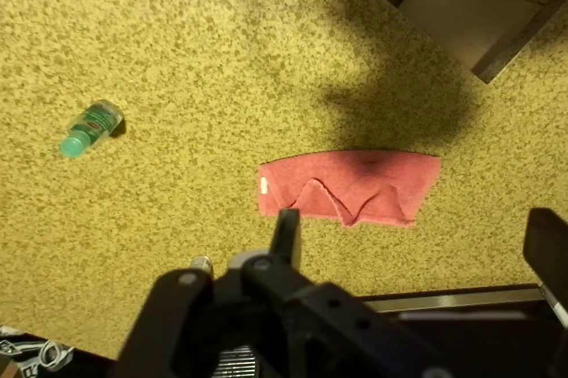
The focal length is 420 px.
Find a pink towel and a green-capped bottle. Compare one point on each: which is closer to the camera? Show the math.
Pink towel: at (354, 187), depth ≈ 65.4 cm
Green-capped bottle: at (98, 120), depth ≈ 53.0 cm
Compare the depths: 53.0 < 65.4
Answer: green-capped bottle
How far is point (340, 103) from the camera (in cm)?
58.3
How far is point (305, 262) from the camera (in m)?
0.727
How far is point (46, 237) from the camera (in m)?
0.664
